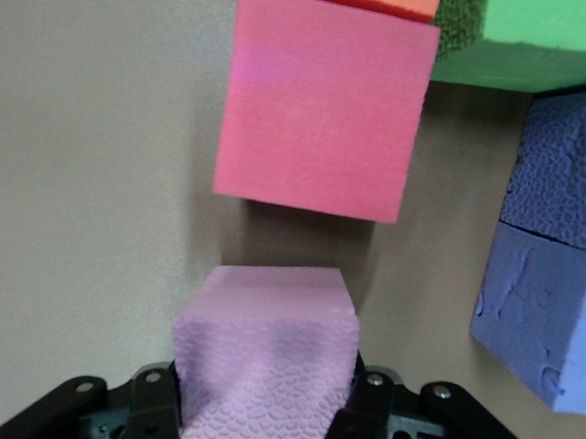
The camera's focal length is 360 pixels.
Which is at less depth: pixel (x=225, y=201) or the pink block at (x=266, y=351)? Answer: pink block at (x=266, y=351)
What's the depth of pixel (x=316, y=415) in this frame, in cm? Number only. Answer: 11.5
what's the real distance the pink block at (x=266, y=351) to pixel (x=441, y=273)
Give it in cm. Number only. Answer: 10.9
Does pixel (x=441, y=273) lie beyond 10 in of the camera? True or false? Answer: False
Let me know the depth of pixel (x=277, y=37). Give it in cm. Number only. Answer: 10.1
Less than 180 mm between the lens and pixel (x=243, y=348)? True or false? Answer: True
